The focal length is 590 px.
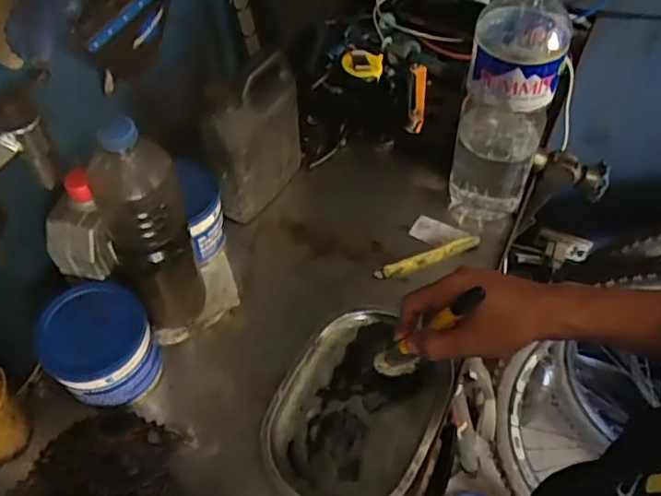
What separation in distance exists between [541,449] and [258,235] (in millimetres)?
865

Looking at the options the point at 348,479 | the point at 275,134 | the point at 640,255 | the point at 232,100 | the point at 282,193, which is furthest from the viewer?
the point at 640,255

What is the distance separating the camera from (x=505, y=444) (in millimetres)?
1236

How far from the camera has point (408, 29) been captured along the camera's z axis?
2.811ft

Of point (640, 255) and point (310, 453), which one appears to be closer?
point (310, 453)

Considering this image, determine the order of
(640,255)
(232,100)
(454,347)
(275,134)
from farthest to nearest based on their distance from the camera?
(640,255)
(275,134)
(232,100)
(454,347)

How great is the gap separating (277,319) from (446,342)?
24.1 centimetres

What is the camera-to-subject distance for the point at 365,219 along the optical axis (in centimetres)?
74.7

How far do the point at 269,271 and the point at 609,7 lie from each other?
656 mm

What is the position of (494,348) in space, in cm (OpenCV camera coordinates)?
(13.8, 8.5, 50.2)

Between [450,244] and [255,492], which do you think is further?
[450,244]

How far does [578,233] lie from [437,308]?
0.933 meters

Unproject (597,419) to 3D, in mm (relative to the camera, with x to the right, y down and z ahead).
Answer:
(569, 366, 1274)

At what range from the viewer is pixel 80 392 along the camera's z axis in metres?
0.568

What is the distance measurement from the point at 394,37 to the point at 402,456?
576 mm

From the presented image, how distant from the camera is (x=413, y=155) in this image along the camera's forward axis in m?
0.801

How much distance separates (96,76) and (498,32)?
1.332ft

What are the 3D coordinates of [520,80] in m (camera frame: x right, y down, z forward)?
(0.177, -0.156, 0.555)

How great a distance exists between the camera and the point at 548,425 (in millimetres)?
1312

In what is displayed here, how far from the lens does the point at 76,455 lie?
574 millimetres

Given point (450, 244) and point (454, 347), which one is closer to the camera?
point (454, 347)

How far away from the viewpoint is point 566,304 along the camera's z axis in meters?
0.482

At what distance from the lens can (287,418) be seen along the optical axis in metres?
0.594
